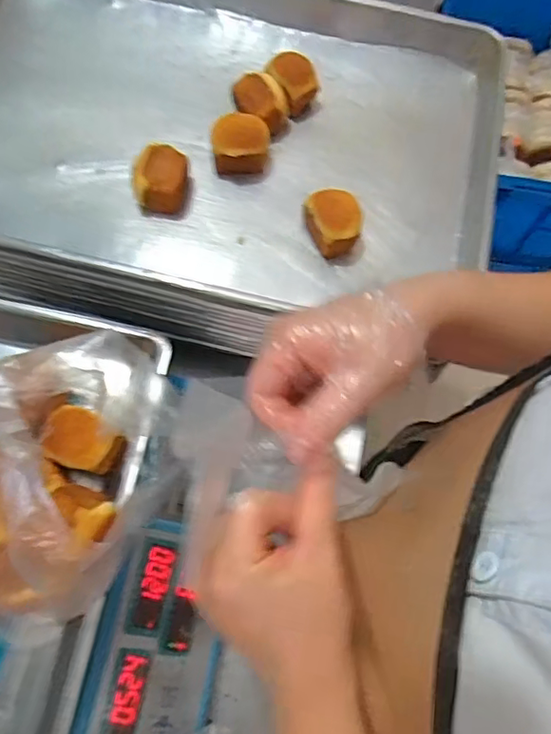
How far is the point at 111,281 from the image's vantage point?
0.52m

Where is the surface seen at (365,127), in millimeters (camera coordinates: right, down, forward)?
(100, -268, 633)

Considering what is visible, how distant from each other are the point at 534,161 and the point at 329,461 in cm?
124.9

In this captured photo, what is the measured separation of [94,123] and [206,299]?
274mm

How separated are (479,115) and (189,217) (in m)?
0.34

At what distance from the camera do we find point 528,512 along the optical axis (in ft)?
0.73

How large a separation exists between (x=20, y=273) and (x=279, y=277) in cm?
25.4

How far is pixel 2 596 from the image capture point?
40.2 cm

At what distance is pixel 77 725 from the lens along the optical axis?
0.44m

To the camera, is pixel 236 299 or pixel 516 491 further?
pixel 236 299

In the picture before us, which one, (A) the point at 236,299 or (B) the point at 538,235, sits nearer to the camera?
(A) the point at 236,299

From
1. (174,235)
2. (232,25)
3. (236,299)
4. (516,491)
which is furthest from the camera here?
(232,25)

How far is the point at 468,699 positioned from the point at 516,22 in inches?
60.60

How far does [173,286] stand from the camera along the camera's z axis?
502mm

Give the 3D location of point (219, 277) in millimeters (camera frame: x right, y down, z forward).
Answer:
(-53, -85, 536)

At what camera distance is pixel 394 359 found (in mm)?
305

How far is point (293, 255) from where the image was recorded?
0.56m

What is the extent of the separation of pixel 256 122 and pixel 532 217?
0.78 meters

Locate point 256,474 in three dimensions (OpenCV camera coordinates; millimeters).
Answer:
(-10, 57, 300)

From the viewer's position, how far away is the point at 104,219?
56.6 cm

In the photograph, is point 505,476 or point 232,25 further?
point 232,25

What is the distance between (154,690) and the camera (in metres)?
0.48

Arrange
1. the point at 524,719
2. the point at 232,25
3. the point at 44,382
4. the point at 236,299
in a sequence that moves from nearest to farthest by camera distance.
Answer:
the point at 524,719 → the point at 44,382 → the point at 236,299 → the point at 232,25
